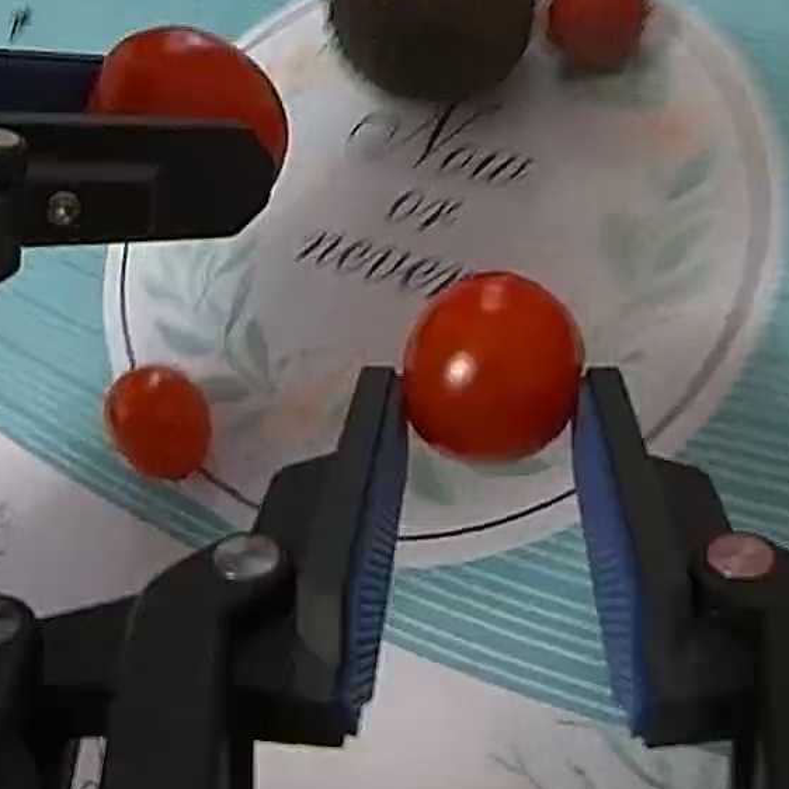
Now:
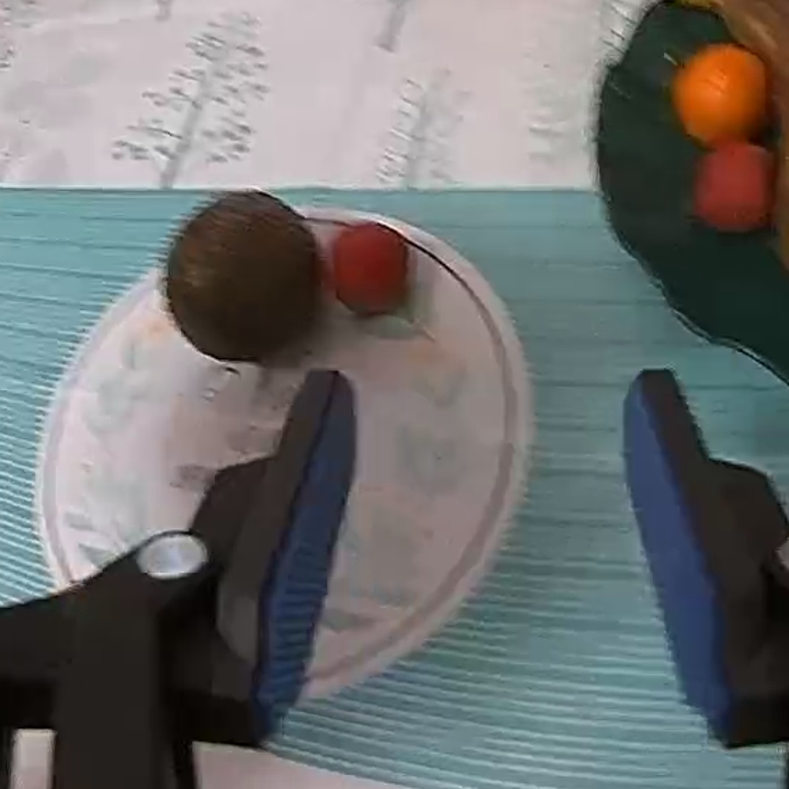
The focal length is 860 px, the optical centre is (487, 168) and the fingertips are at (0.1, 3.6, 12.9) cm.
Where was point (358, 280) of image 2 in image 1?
[579, 26]
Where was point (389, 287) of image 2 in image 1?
[617, 40]
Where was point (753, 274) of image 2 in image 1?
out of view
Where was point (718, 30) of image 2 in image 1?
out of view
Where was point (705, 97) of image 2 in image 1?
out of view
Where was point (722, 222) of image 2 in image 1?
out of view
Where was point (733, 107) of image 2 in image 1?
out of view
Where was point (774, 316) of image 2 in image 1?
out of view
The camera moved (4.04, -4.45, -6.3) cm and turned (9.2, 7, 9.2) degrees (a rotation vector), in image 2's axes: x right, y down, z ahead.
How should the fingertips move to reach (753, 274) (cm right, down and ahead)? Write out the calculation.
Same point in image 1: out of view, so can't triangulate
Depth by eye ≈ 28.1 cm
Right of the camera ≈ 9.0 cm
Down from the camera ≈ 3.6 cm
Offset = (right, down, depth) - fingertips = (9.0, 3.6, 28.1) - (0.1, 3.6, 12.9) = (8.9, 0.0, 15.2) cm
Between the fingers? no
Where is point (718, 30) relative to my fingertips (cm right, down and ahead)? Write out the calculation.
Same point in image 1: out of view, so can't triangulate
Depth by eye ≈ 35.6 cm
Right of the camera ≈ 9.9 cm
Down from the camera ≈ -5.9 cm
Offset = (right, down, depth) - fingertips = (9.9, -5.9, 35.6) - (0.1, 3.6, 12.9) = (9.8, -9.5, 22.7) cm
Between the fingers? no
